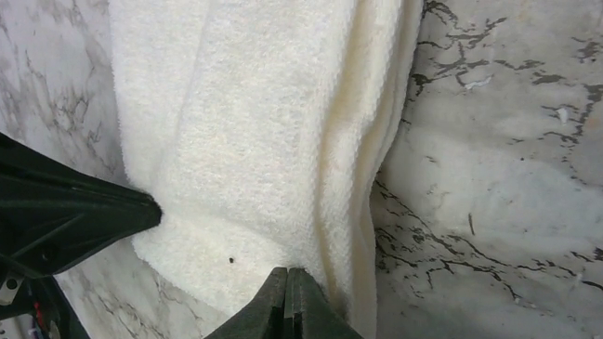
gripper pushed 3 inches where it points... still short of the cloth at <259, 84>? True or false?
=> false
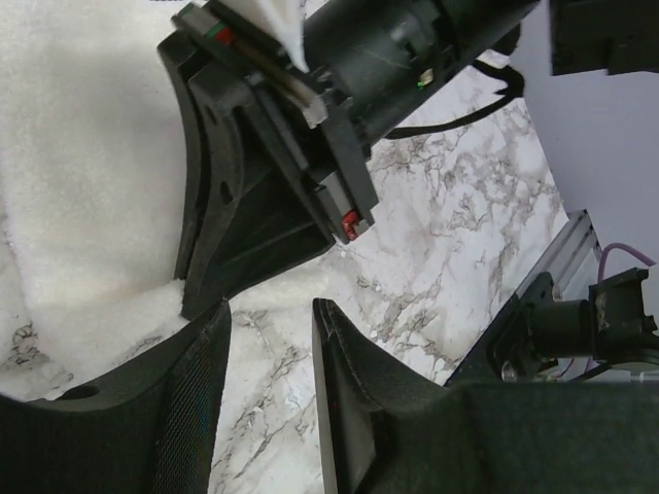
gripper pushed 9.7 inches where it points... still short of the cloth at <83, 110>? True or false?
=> false
